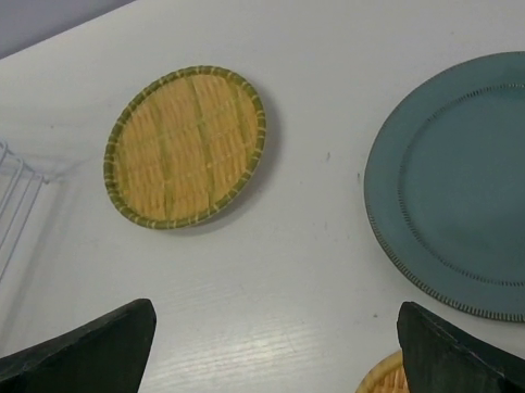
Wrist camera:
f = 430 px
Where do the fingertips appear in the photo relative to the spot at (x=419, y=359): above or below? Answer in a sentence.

In the photo, the fingertips are above the spot at (x=419, y=359).

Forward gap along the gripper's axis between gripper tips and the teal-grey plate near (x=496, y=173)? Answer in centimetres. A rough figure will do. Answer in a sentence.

Only counting the approach direction, the teal-grey plate near (x=496, y=173) is forward of the fingertip plane by 18cm.

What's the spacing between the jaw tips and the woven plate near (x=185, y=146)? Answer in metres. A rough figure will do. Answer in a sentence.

From the end effector fingertips to the woven plate near (x=185, y=146) it is 0.32m.

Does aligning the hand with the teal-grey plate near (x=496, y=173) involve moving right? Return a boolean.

True

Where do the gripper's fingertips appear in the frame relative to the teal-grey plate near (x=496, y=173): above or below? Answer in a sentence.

In the frame, the gripper's fingertips are below the teal-grey plate near (x=496, y=173).

